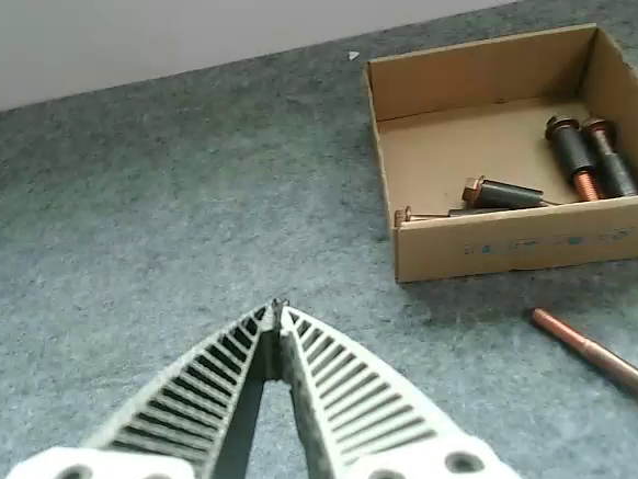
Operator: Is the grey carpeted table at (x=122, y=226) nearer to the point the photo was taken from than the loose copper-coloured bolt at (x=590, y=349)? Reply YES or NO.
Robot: NO.
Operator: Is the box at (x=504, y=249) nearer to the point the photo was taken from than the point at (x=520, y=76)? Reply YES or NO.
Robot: YES.
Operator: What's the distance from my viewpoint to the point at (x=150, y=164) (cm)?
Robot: 38.4 cm.
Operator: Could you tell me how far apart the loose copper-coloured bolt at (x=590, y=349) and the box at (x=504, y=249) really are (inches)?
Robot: 2.4 in.
